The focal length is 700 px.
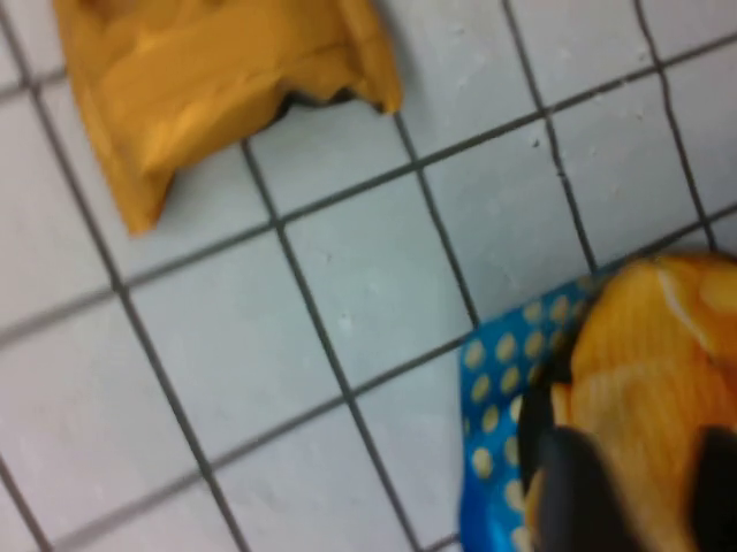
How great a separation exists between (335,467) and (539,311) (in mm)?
69

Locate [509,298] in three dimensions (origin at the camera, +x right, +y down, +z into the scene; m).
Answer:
(0.039, 0.002, 0.190)

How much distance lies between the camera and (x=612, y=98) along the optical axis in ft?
0.644

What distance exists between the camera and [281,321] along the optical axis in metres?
0.173

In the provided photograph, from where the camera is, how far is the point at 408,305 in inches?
7.17

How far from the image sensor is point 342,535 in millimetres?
180

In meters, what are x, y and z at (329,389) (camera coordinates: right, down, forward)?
(-0.009, 0.025, 0.177)

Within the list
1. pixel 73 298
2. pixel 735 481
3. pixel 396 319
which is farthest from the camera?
pixel 396 319

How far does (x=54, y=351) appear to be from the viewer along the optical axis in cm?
15.9

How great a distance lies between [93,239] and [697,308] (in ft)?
0.462

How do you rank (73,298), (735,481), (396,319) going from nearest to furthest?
(735,481) → (73,298) → (396,319)

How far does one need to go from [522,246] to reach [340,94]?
0.066m

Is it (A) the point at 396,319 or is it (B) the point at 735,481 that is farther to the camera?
(A) the point at 396,319

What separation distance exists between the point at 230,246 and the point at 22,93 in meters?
0.056

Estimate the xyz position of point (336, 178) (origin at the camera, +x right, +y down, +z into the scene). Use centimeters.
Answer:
(-0.7, -2.8, 17.5)

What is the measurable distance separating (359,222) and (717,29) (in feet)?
0.404

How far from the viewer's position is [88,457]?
162mm

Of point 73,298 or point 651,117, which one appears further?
point 651,117

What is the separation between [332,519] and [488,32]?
13.3 centimetres

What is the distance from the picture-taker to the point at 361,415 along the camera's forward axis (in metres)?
0.180

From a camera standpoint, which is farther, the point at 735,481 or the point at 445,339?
the point at 445,339

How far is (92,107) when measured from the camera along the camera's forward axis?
0.149 meters

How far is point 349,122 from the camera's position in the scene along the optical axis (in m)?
0.176
